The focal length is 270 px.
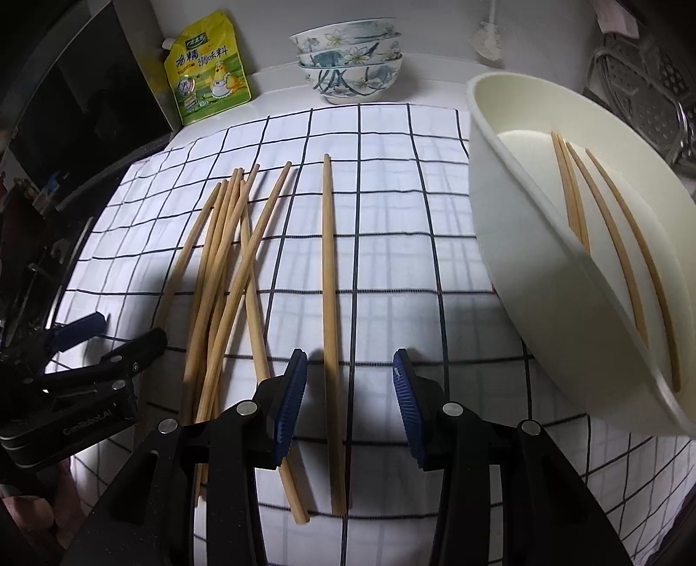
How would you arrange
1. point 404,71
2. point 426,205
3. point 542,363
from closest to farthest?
point 542,363
point 426,205
point 404,71

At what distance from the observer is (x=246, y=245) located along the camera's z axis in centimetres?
16.4

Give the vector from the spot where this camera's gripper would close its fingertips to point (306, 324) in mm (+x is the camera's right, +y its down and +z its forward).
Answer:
(-24, -22, 12)

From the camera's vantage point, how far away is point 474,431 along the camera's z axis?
0.065m

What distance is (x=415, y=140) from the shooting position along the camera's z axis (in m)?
0.203

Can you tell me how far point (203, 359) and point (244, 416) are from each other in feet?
0.271

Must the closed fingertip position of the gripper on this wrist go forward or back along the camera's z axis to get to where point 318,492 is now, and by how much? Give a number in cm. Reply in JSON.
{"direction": "back", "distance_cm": 2.7}

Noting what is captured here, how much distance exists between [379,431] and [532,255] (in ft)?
0.327

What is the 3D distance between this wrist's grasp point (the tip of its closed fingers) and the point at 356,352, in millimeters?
9

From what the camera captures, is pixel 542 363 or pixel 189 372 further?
pixel 189 372

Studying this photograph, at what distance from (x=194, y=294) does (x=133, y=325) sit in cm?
6.6

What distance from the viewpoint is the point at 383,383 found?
0.407 feet

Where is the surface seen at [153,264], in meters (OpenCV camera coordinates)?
(-0.160, -0.026, 0.175)

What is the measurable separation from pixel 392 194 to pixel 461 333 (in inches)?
4.15

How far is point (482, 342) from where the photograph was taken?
12.7 cm

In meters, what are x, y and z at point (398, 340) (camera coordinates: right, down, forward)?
(0.025, 0.022, 0.132)

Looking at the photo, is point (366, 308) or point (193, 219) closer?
point (366, 308)

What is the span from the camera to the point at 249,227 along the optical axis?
0.175m

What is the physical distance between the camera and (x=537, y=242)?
0.239 feet

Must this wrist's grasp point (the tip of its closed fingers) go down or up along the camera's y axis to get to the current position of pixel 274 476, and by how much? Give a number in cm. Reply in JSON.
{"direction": "down", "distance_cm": 5.2}

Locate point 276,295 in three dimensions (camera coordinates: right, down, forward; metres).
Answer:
(-0.042, -0.001, 0.150)

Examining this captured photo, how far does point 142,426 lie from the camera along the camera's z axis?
0.391 ft

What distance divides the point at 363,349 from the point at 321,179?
0.435 ft

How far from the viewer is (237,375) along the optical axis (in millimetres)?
131

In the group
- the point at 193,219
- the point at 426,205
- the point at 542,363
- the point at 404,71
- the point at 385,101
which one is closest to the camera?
the point at 542,363

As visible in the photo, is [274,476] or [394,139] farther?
[394,139]

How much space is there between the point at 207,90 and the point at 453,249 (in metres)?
0.409
